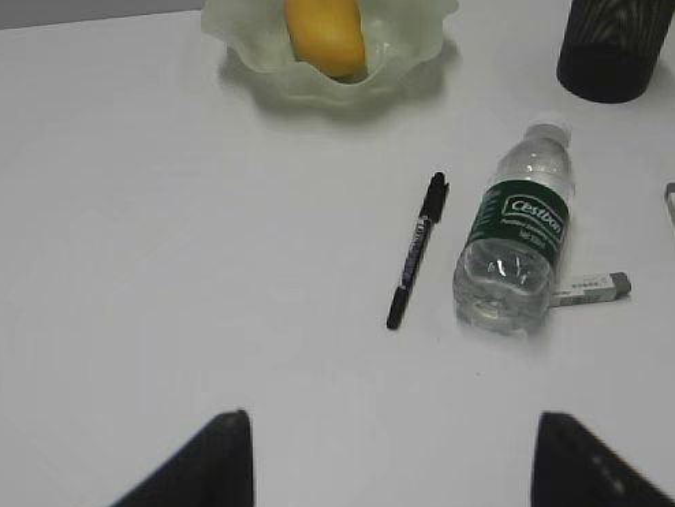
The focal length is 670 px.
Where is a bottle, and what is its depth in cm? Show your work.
Location: (504, 271)
Edges: (479, 212), (565, 234)
Span in pixels = √((565 − 479)² + (234 − 212)²) = 89 px
Physical span ≈ 5.4 cm
Distance = focal length × physical span ÷ span in pixels = 670 × 5.4 ÷ 89 = 40.7 cm
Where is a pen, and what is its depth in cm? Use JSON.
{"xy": [432, 209], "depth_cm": 47.5}
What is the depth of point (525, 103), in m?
0.565
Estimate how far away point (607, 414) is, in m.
0.383
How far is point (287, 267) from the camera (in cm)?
45.4
